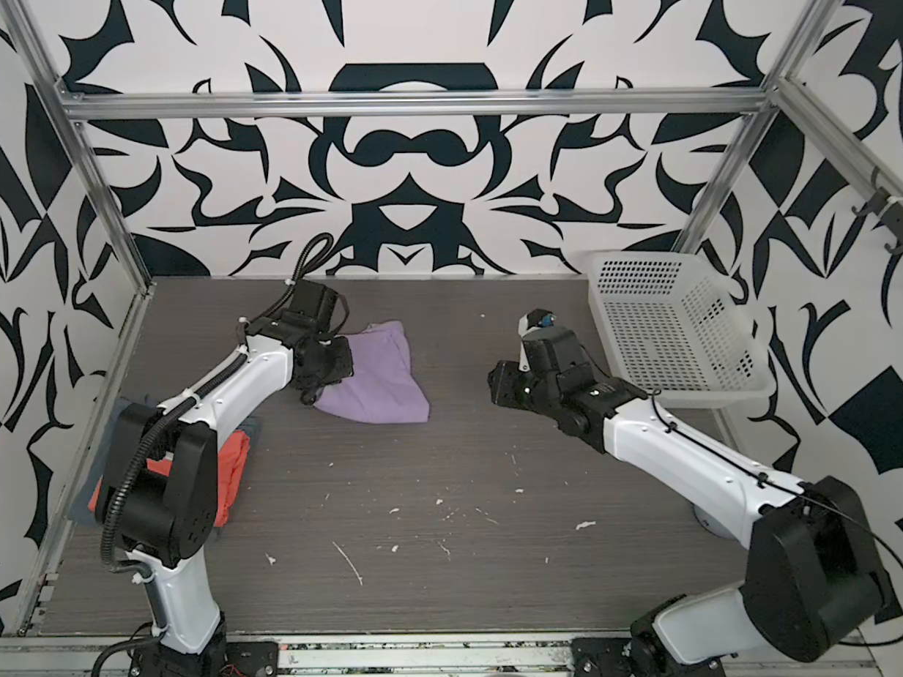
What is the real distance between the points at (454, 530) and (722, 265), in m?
0.75
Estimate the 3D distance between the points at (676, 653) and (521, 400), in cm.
33.7
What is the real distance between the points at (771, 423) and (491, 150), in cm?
69.0
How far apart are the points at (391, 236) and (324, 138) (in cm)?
25.6
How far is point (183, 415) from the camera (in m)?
0.51
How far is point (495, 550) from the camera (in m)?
0.86
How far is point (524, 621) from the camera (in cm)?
79.9
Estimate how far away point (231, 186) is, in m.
1.10
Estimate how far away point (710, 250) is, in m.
1.13
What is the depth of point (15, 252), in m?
0.86
